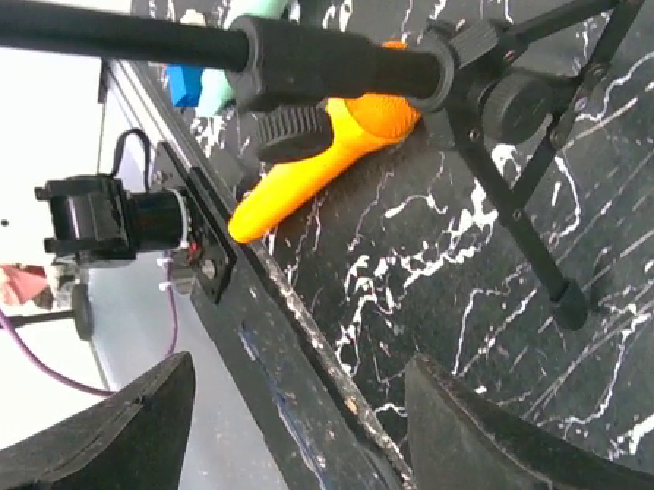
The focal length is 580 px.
Does moving the gripper forward 9 centimetres result in the fingertips stopping short of the orange microphone seen at x=372, y=122? -> Yes.
Does the orange microphone seen at x=372, y=122 lie to the left of the claw here? -> No.
Given a maximum fingertip travel of 20 centimetres, is the tripod stand seen at x=467, y=87 within reach of the gripper? -> Yes.
